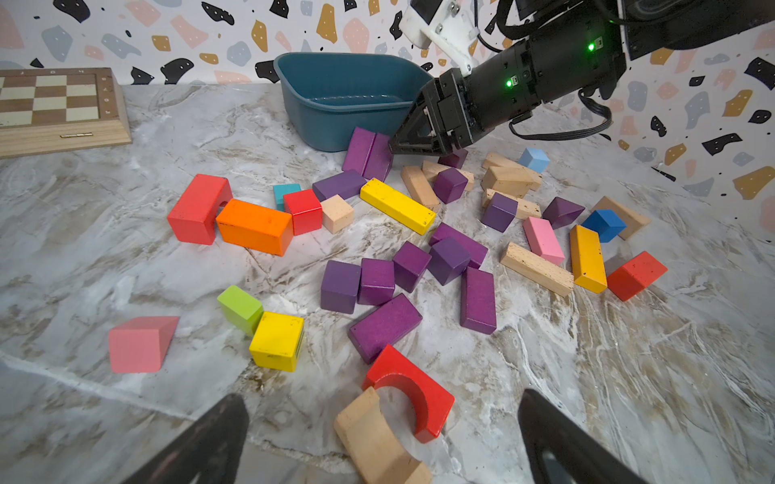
If the robot shifts sideways to the camera's left, does it go away from or toward the chessboard @ x=63, y=109?
=> Toward
Which image half, right or left, should the arm drop a lid in so it shares a side with the part of the chessboard @ x=63, y=109?
=> Left
